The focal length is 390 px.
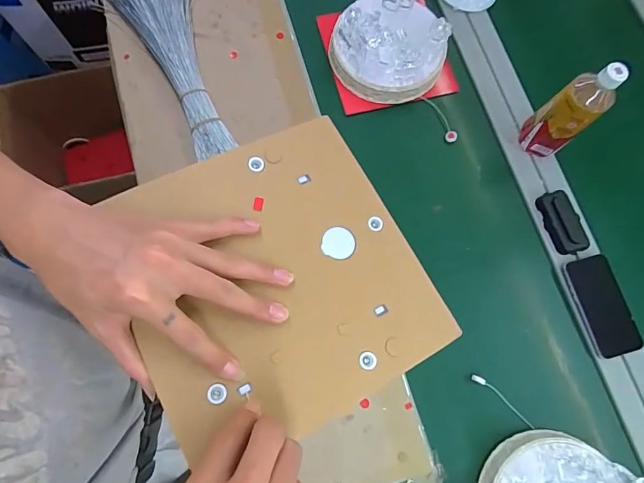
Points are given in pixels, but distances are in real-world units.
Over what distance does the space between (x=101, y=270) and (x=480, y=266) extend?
2.461 ft

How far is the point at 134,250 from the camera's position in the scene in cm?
22.5

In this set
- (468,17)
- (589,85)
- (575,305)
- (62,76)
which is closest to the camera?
(589,85)

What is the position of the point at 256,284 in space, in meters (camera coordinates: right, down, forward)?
(-0.049, 0.032, 0.283)

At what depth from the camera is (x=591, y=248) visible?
2.195 ft

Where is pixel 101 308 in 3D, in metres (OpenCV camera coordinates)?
(-0.134, 0.041, 0.229)

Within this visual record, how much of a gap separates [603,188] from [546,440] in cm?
62.9

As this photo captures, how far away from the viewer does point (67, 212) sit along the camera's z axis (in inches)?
9.52

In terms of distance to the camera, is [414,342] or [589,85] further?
[589,85]

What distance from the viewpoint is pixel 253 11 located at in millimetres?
753

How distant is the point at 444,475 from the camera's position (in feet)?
1.907

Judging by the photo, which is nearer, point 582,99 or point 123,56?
point 582,99

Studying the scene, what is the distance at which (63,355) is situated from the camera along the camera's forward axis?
0.263 metres

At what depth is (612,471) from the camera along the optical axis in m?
0.541

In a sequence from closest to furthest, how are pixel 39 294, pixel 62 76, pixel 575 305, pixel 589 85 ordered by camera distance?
pixel 39 294
pixel 589 85
pixel 575 305
pixel 62 76

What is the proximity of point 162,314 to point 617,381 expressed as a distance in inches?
27.74

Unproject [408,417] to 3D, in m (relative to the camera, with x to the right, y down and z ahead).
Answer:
(0.130, 0.267, 0.596)

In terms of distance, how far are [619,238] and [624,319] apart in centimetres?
30.3

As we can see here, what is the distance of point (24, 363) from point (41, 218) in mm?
88

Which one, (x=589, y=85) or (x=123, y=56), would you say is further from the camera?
(x=123, y=56)

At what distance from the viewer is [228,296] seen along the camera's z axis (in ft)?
0.843

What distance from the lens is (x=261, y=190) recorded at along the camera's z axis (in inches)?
12.23

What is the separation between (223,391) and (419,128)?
608mm
